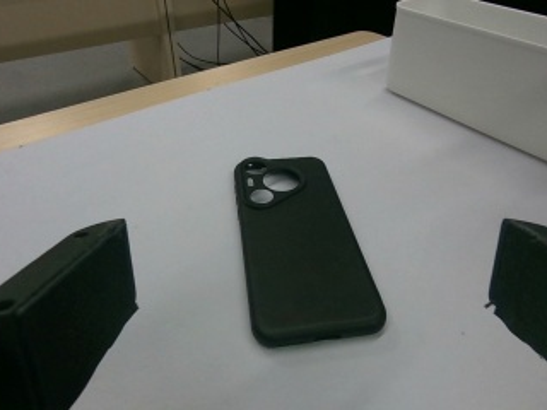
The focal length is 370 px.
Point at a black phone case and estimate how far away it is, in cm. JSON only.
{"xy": [315, 303], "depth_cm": 21.5}
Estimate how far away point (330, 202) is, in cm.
28.1
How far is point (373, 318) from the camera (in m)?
0.21
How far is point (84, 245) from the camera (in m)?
0.07
